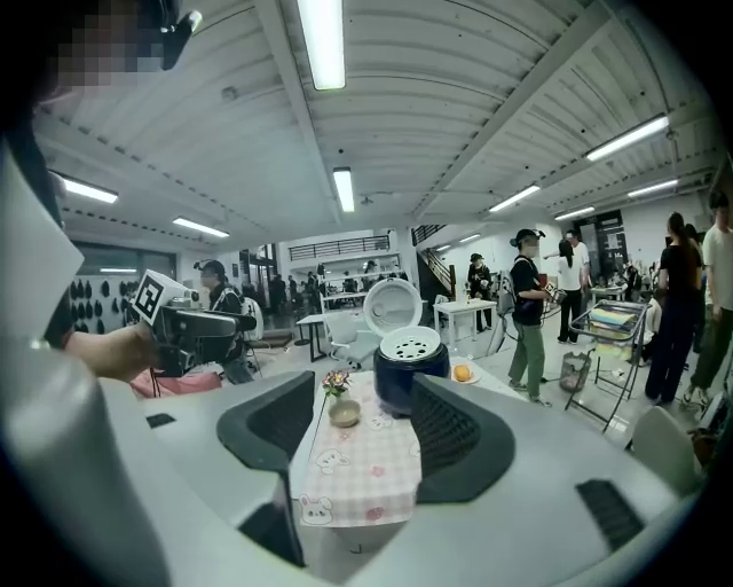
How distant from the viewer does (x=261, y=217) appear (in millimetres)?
3113

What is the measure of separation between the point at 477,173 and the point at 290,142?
9.337ft

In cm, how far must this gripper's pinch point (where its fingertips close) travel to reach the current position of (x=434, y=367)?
48.4

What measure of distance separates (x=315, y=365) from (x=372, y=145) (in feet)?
10.593

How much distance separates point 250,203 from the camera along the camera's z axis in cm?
252.1

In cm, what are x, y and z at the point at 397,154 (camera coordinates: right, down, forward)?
(44.1, -182.5, 195.1)

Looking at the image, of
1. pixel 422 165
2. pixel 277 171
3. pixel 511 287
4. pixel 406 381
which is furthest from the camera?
pixel 422 165

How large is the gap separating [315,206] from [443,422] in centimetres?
364.2

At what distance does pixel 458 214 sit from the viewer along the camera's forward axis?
13.056 feet

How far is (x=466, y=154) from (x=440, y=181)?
33.49 inches

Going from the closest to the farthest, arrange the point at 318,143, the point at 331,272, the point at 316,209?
the point at 318,143 → the point at 316,209 → the point at 331,272

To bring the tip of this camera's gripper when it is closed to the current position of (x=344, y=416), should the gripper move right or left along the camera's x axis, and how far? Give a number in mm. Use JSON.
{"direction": "left", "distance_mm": 69}

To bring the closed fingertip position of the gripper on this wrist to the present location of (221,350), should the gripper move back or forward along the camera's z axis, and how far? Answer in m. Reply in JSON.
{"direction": "forward", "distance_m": 0.101}

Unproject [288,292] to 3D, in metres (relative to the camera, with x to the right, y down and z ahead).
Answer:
(-1.897, 0.061, 4.065)

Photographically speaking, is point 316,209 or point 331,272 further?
point 331,272

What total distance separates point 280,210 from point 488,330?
15.394 feet

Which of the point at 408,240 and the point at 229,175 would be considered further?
the point at 408,240

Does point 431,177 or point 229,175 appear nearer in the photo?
point 229,175

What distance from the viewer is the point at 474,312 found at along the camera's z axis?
2.710 metres

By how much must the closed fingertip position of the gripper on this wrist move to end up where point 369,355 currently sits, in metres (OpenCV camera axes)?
(0.058, 0.725, 1.876)

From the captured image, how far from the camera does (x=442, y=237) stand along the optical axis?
4550mm

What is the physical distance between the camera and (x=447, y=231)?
4516 millimetres

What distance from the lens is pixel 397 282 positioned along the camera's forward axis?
75.7cm

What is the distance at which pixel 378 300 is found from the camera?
29.43 inches

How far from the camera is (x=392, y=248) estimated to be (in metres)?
4.127

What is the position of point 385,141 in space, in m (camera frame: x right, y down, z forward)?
(0.245, -1.791, 1.701)

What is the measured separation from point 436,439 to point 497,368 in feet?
8.617
